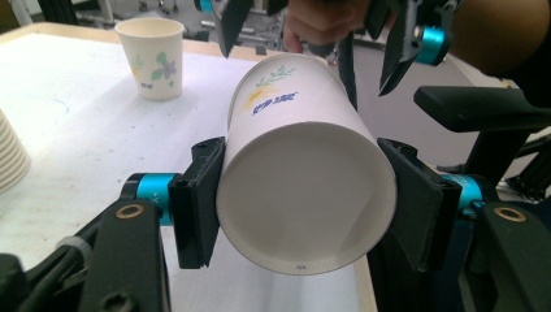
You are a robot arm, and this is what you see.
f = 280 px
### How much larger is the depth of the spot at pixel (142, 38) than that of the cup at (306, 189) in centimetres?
21.8 centimeters

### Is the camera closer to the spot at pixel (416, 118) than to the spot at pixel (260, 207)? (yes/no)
no

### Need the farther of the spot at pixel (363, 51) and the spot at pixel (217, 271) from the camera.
the spot at pixel (363, 51)

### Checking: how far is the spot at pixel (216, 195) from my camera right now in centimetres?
7.9 centimeters

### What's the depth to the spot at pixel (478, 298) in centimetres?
6.5 centimeters

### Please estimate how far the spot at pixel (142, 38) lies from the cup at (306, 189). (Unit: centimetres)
29.5 centimeters

